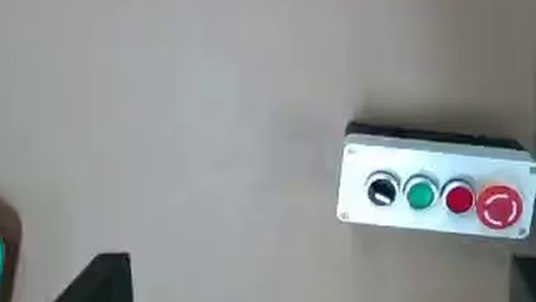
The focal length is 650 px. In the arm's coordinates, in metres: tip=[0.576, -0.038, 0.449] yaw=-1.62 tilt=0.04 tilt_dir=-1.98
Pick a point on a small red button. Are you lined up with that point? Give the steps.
Small red button: pixel (498, 206)
Going straight down, the gripper lands at: (342, 44)
Offset right in the picture ≈ 0.130 m
Offset up in the picture ≈ -0.128 m
Picture right, in the arm's axes = (cos(yaw), sin(yaw)) = (cos(-1.62), sin(-1.62)) = (-0.049, -0.999)
Picture up, in the arm's axes = (-sin(yaw), cos(yaw)) = (0.999, -0.049)
Move = offset right * picture right + offset up * picture up = 0.130 * (-0.049, -0.999) + (-0.128) * (0.999, -0.049) = (-0.134, -0.124) m
New position = tip + move = (0.576, -0.038) + (-0.134, -0.124) = (0.442, -0.162) m
Distance to move = sqrt((-0.134)^2 + (-0.124)^2) = 0.183 m
Lined up (within 0.02 m)? 0.183 >= 0.02, so no
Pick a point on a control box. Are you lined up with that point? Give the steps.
Control box: pixel (440, 181)
Going straight down, the gripper lands at: (342, 44)
Offset right in the picture ≈ 0.084 m
Offset up in the picture ≈ -0.112 m
Picture right, in the arm's axes = (cos(yaw), sin(yaw)) = (cos(-1.62), sin(-1.62)) = (-0.049, -0.999)
Picture up, in the arm's axes = (-sin(yaw), cos(yaw)) = (0.999, -0.049)
Move = offset right * picture right + offset up * picture up = 0.084 * (-0.049, -0.999) + (-0.112) * (0.999, -0.049) = (-0.116, -0.078) m
New position = tip + move = (0.576, -0.038) + (-0.116, -0.078) = (0.460, -0.116) m
Distance to move = sqrt((-0.116)^2 + (-0.078)^2) = 0.140 m
Lined up (within 0.02 m)? 0.140 >= 0.02, so no
